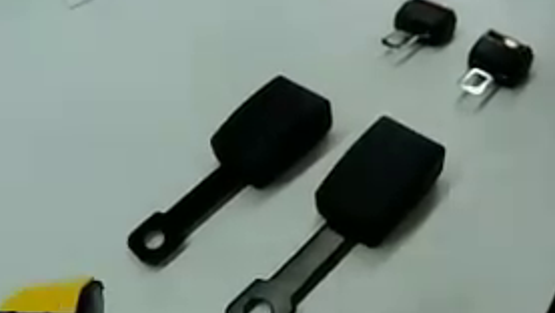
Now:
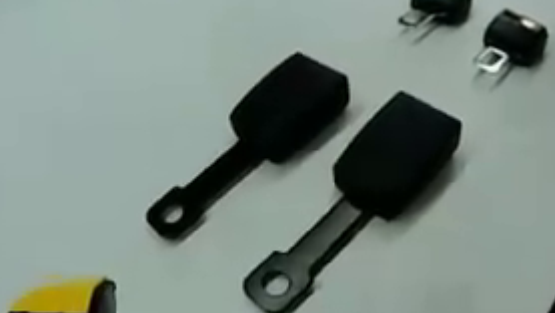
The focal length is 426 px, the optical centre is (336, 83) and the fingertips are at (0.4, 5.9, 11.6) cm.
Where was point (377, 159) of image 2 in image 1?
[360, 185]
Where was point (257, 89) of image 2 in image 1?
[238, 113]
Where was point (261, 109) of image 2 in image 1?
[242, 133]
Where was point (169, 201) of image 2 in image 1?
[150, 226]
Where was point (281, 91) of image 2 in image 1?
[263, 115]
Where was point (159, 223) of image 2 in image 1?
[140, 249]
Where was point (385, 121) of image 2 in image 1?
[368, 146]
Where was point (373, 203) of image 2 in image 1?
[356, 230]
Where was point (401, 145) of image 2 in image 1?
[384, 171]
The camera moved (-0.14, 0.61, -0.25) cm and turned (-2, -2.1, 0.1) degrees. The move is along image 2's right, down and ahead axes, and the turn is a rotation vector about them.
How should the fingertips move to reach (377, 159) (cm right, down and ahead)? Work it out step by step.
Match in image 1: (360, 185)
Lens distortion: too large to triangulate
Estimated depth ≈ 23.4 cm
Right of the camera = (x - centre x) * depth / focal length = (377 - 336) * 23.4 / 426 = 2.3 cm
Down from the camera = (y - centre y) * depth / focal length = (159 - 83) * 23.4 / 426 = 4.2 cm
From the fingertips = (right, down, depth) - fingertips = (2.3, 4.2, 23.4) - (0.4, 5.9, 11.6) = (1.9, -1.7, 11.8) cm
If I closed now, would that point be between the fingertips? no
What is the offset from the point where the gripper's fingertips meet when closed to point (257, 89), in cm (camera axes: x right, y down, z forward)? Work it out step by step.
Match in image 1: (238, 113)
Lens distortion: small
Corrected for the turn = (238, 113) rotated by (2, 2.1, -0.1) degrees = (255, 98)
Parallax in y = 98 - 89 = 9 px, too small to triangulate
Estimated depth ≈ 27.4 cm
Right of the camera = (x - centre x) * depth / focal length = (257 - 336) * 27.4 / 426 = -5.1 cm
Down from the camera = (y - centre y) * depth / focal length = (89 - 83) * 27.4 / 426 = 0.4 cm
From the fingertips = (right, down, depth) - fingertips = (-5.1, 0.4, 27.4) - (0.4, 5.9, 11.6) = (-5.5, -5.5, 15.8) cm
If I closed now, would that point be between the fingertips? no
